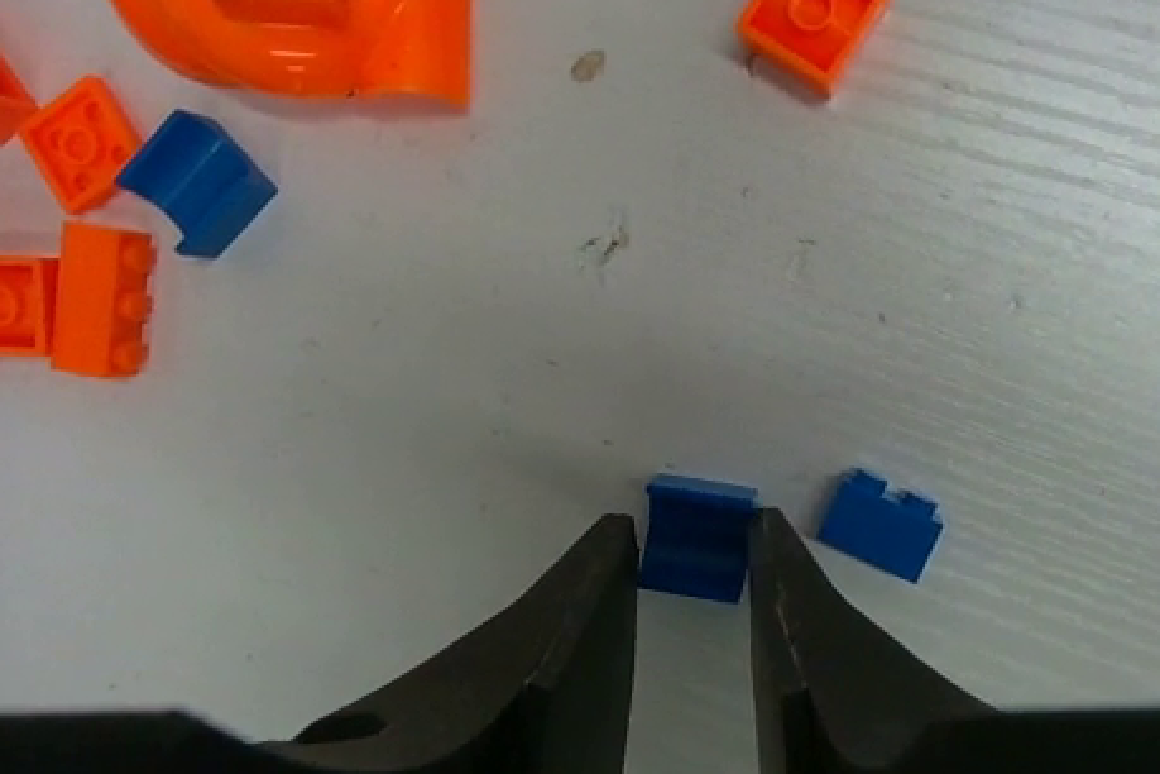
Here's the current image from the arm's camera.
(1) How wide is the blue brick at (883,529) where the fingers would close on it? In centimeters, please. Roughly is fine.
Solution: Approximately 1 centimeter.
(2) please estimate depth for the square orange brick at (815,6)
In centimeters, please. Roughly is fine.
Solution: That's 14 centimeters.
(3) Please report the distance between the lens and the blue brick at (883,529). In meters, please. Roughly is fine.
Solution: Depth: 0.14 meters.
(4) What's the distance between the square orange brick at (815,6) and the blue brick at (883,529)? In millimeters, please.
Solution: About 74 millimeters, straight-line.
